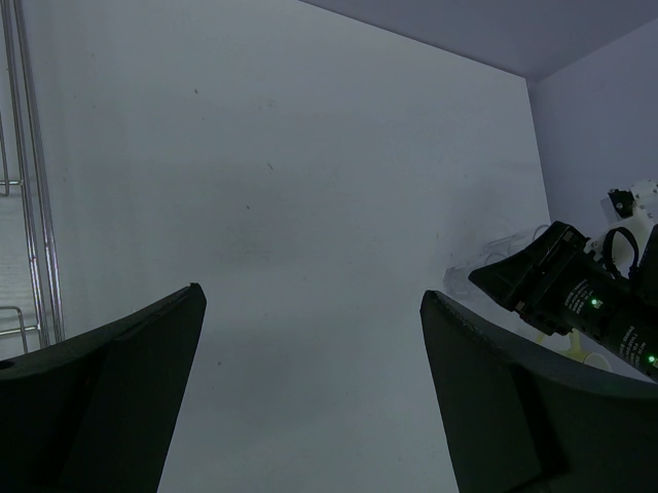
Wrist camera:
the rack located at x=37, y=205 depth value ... 321 millimetres.
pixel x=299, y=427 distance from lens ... 408 millimetres.
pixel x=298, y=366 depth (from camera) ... 417 millimetres.
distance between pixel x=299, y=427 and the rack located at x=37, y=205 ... 311 millimetres.
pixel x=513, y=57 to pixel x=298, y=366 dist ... 618 millimetres.
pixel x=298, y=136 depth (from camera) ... 461 millimetres.
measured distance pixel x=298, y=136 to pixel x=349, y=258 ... 152 millimetres.
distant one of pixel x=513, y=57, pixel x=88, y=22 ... Pixel x=513, y=57.
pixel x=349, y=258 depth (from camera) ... 471 millimetres.
